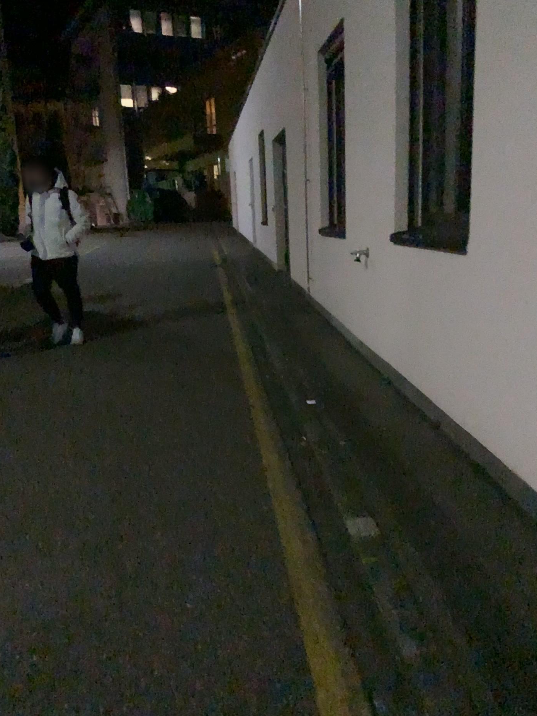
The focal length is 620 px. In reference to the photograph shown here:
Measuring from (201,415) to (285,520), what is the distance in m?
1.40

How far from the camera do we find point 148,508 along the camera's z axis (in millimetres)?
2803

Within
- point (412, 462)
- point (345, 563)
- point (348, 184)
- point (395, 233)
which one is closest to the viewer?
point (345, 563)

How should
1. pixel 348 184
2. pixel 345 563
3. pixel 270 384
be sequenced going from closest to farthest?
pixel 345 563 → pixel 270 384 → pixel 348 184

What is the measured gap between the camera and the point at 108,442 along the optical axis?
139 inches

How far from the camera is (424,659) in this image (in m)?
1.82

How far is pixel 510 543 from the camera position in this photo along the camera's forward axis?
2.35 metres

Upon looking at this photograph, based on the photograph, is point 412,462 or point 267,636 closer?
point 267,636

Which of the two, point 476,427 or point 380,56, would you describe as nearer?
point 476,427

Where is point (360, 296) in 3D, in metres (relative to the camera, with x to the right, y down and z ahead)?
(0.73, -0.48, 4.86)

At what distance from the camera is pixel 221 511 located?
2.76 m

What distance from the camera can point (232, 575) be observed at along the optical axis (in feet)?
7.55

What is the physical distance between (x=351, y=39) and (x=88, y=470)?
352cm

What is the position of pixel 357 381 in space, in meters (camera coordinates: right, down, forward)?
(0.63, 0.16, 4.35)

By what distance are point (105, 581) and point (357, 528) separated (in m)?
1.01

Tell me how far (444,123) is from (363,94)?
99cm

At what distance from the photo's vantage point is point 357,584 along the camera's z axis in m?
2.23

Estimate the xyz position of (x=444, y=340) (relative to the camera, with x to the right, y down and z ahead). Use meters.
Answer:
(0.94, -0.09, 3.30)

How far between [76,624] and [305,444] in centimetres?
167

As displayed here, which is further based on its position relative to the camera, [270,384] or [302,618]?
[270,384]

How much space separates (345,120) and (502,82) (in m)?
2.40

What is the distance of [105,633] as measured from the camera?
2.01m

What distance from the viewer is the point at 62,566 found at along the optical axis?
2.38 metres
